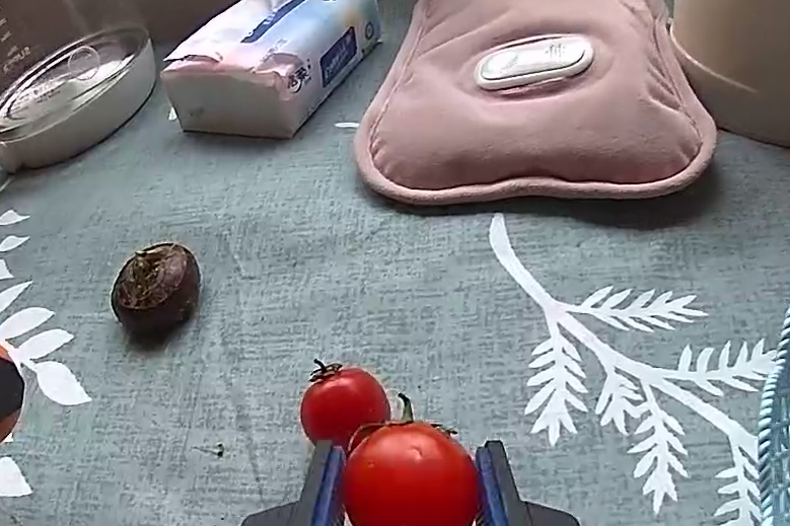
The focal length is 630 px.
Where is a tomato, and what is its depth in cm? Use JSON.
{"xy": [340, 402], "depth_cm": 19.4}
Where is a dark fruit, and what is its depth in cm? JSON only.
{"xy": [159, 284], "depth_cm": 25.2}
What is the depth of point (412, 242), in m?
0.27
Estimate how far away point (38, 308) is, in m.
0.28
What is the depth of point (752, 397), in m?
0.19
